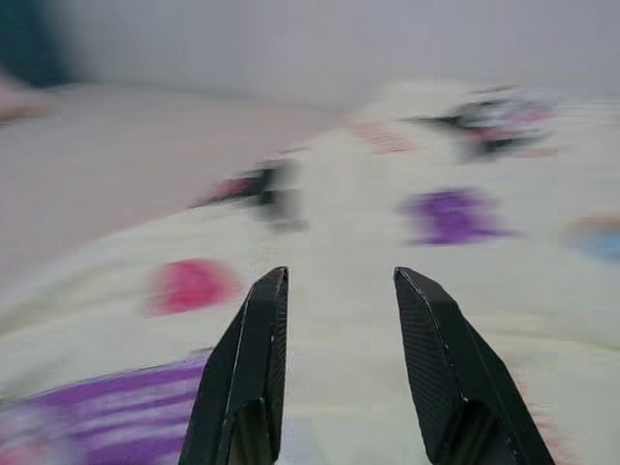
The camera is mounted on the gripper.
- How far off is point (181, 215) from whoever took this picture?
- Around 48.2 cm.
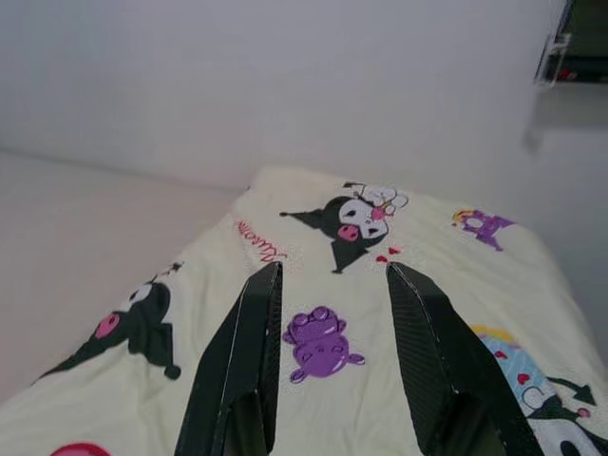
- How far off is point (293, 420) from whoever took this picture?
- Around 41.8 cm.
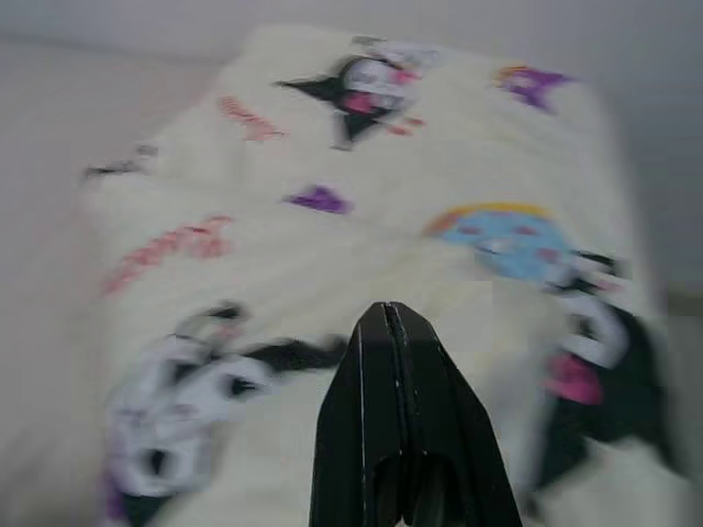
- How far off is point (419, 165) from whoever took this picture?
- Around 56.0 cm.
